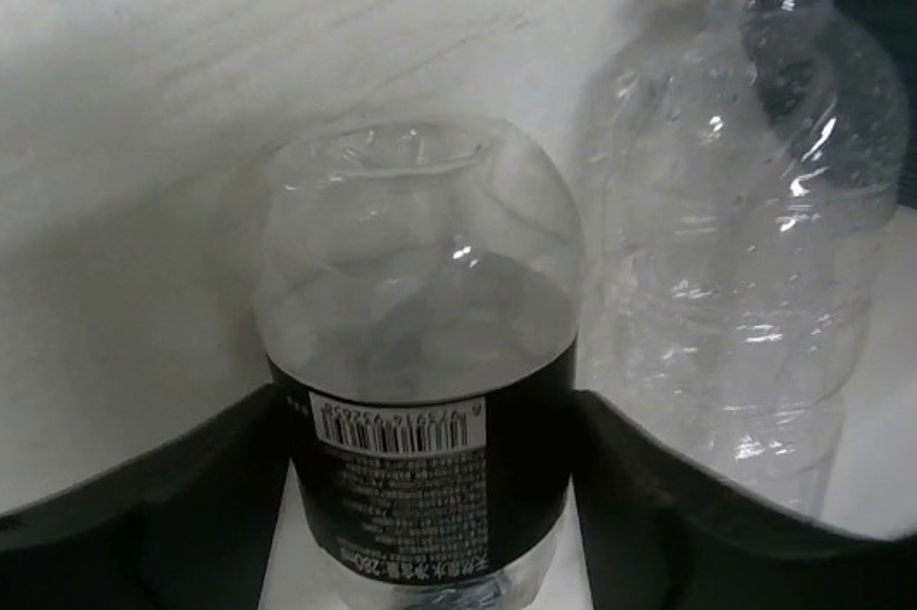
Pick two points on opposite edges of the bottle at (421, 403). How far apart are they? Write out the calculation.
Physical size: about 5.0 cm
Edges: (285, 396), (562, 411)
Size in the image = sqrt((562 - 285)^2 + (411 - 396)^2) = 277 px
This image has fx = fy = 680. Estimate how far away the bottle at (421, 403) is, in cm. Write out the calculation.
Distance = focal length * physical size / size in the image = 680 * 5.0 / 277 = 12.3 cm
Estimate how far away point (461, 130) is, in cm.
15.0
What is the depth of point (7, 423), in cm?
13.4
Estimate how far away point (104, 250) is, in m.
0.129
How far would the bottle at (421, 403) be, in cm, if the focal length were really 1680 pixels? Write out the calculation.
Distance = focal length * physical size / size in the image = 1680 * 5.0 / 277 = 30.3 cm
